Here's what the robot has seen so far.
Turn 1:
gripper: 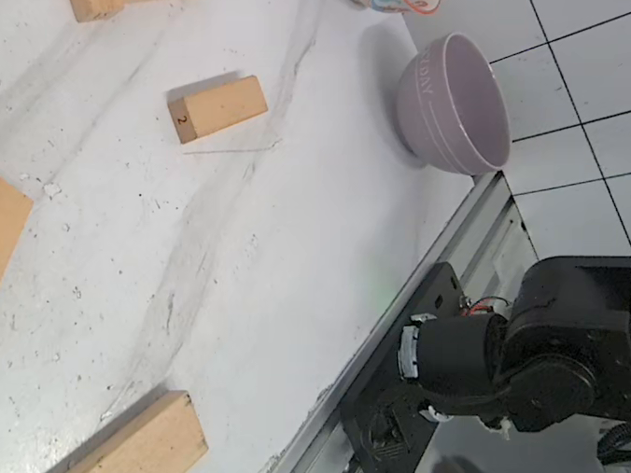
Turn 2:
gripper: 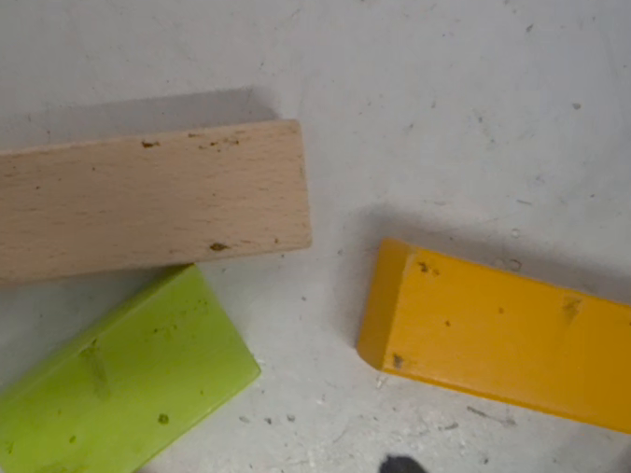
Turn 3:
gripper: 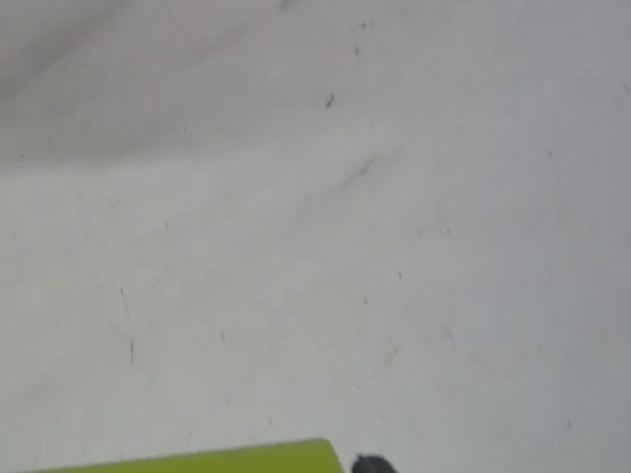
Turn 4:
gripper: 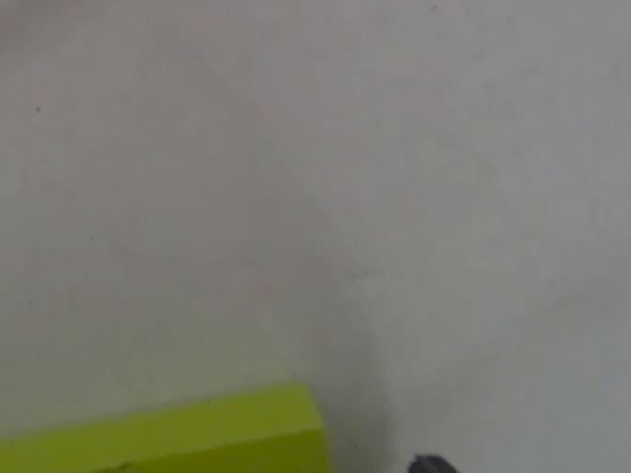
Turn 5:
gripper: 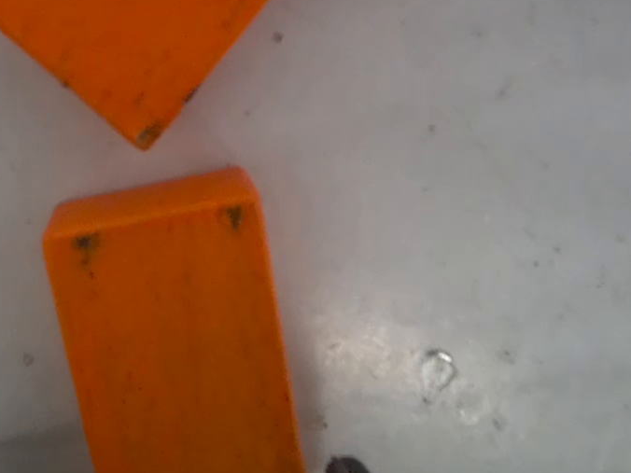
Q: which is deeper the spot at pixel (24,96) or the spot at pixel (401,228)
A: The spot at pixel (401,228) is deeper.
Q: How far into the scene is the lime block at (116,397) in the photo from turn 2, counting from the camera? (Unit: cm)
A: It's 14.5 cm away.
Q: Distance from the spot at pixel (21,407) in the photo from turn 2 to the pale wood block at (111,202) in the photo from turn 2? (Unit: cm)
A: They're about 4.8 cm apart.
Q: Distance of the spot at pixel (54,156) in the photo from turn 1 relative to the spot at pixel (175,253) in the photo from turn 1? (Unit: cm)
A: Somewhere around 8.8 cm.
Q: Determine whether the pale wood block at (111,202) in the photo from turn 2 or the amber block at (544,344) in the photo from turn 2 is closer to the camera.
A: That would be the pale wood block.
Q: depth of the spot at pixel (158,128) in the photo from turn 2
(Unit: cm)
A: It's 15.2 cm away.
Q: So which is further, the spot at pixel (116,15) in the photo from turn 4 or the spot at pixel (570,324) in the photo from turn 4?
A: I'd go with the spot at pixel (570,324) in the photo from turn 4.
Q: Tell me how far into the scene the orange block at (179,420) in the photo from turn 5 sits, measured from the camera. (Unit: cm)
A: It's 8.6 cm away.
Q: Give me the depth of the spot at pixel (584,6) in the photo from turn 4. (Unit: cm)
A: That's 10.2 cm.
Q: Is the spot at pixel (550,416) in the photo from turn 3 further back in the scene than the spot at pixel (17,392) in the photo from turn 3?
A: Yes.
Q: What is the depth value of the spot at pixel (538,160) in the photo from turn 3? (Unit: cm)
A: About 20.5 cm.
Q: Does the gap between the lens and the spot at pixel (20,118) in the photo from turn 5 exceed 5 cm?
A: Yes.
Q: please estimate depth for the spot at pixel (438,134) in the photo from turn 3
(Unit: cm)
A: Roughly 19.7 cm from the viewpoint.
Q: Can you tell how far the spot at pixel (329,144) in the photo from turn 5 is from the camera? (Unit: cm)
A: Depth: 9.1 cm.
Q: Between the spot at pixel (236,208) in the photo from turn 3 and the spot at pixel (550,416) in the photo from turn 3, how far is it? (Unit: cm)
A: Looks like 10.5 cm.
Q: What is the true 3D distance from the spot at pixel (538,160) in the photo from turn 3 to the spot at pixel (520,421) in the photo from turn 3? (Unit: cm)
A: About 7.0 cm.
